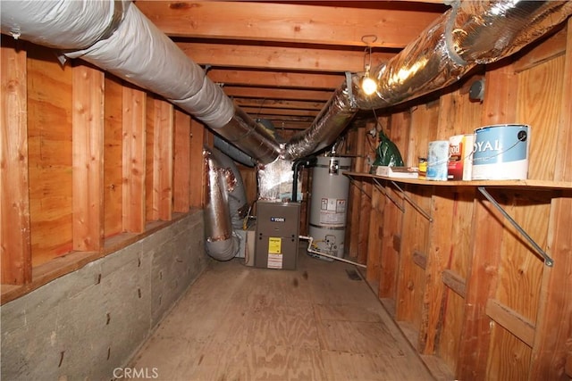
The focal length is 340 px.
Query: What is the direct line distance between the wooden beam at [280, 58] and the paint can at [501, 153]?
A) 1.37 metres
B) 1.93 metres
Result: A
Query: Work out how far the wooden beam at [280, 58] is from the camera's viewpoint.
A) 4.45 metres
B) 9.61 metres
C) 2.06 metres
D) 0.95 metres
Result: C
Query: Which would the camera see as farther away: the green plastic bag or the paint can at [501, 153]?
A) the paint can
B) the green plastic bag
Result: B
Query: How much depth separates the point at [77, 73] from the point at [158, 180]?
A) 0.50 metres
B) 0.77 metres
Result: B
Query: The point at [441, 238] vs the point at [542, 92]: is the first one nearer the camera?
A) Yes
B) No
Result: B
